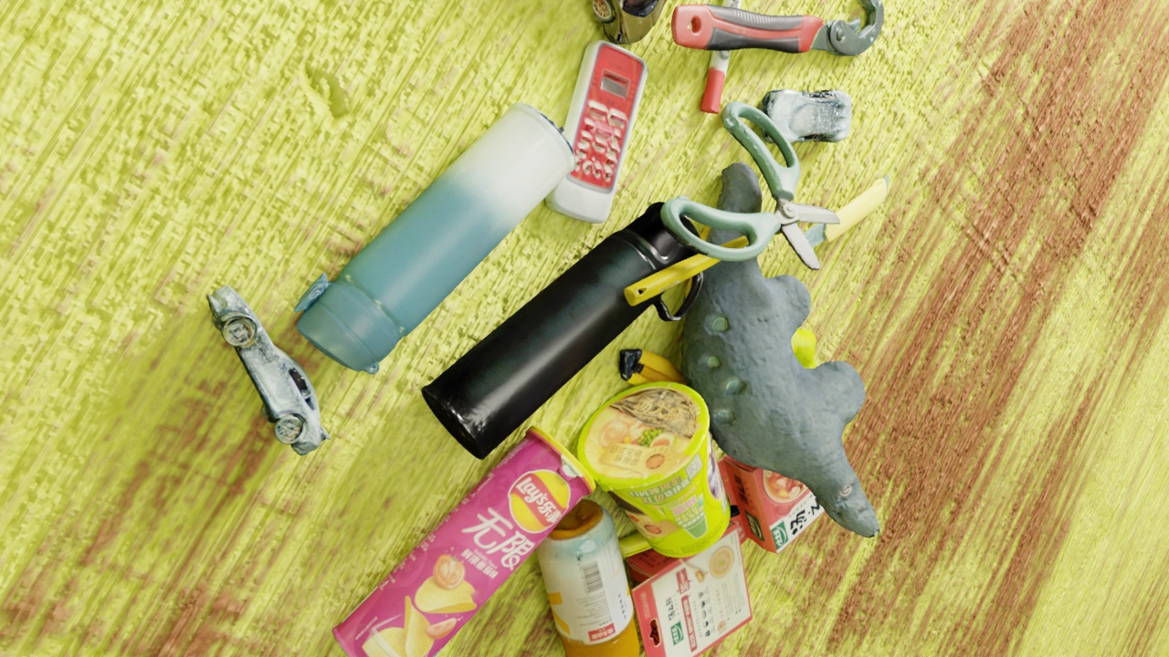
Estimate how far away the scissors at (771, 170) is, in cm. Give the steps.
Edges: (729, 103), (819, 269)
True span across the line of sight ≈ 15.2 cm
Apparent span = √((819 - 729)² + (269 - 103)²) = 189 px
Focal length ≈ 840 px
Depth = focal length × true span / apparent span = 840 × 15.2 / 189 = 67.6 cm
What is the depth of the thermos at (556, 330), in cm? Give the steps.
Edges: (446, 429), (674, 239)
True span across the line of sight ≈ 22.8 cm
Apparent span = √((674 - 446)² + (429 - 239)²) = 297 px
Depth = focal length × true span / apparent span = 840 × 22.8 / 297 = 64.5 cm
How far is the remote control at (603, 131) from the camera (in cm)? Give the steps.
Edges: (620, 47), (574, 218)
True span across the line of sight ≈ 13.9 cm
Apparent span = √((620 - 574)² + (218 - 47)²) = 177 px
Depth = focal length × true span / apparent span = 840 × 13.9 / 177 = 66.0 cm
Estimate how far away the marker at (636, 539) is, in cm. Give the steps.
Edges: (620, 548), (740, 512)
True span across the line of sight ≈ 11.4 cm
Apparent span = √((740 - 620)² + (548 - 512)²) = 125 px
Depth = focal length × true span / apparent span = 840 × 11.4 / 125 = 76.6 cm
